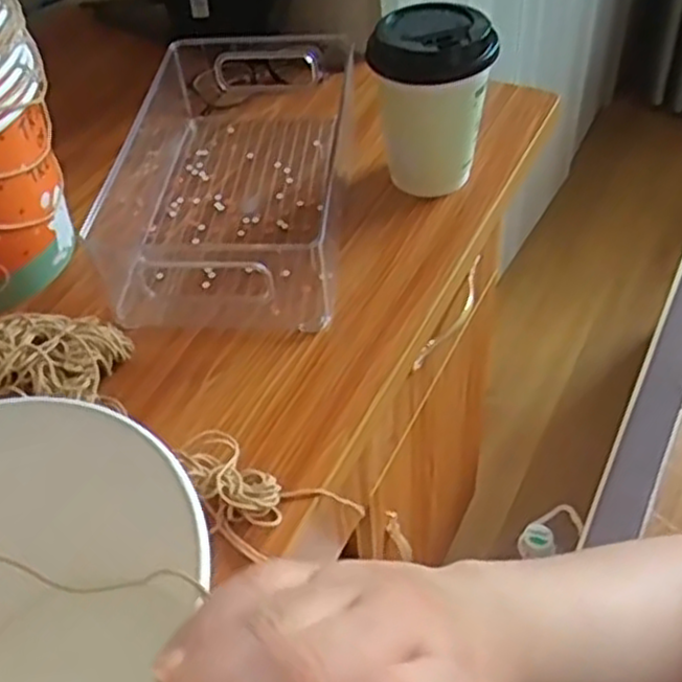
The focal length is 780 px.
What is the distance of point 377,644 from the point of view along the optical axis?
201 mm

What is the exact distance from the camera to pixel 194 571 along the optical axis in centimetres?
25.8

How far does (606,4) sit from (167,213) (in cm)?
155.4

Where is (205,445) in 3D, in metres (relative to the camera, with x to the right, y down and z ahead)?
(-0.076, 0.058, 0.437)

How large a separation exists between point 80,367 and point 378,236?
232 millimetres

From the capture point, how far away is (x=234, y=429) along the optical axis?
0.465m

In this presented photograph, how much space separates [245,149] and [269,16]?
149 mm

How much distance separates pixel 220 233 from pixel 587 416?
1.048 m

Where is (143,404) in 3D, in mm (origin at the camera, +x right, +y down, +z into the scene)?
(-121, 39, 477)

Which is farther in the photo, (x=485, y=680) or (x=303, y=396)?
(x=303, y=396)

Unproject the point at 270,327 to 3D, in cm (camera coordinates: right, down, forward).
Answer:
(-4.7, -0.9, 51.9)

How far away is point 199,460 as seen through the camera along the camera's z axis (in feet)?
1.417

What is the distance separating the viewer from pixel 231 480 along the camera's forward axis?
1.373 feet

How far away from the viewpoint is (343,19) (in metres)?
0.711

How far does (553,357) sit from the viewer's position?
1.415 metres

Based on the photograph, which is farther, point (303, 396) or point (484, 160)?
point (484, 160)

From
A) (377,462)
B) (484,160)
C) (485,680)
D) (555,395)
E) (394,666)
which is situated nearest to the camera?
(394,666)

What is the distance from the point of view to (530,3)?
4.183 feet

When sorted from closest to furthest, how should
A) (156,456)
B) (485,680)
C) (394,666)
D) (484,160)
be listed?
1. (394,666)
2. (485,680)
3. (156,456)
4. (484,160)

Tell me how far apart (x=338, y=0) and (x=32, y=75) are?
32.4 centimetres

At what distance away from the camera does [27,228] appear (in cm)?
51.9

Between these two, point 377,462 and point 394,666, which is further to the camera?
point 377,462

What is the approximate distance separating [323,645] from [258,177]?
471 mm
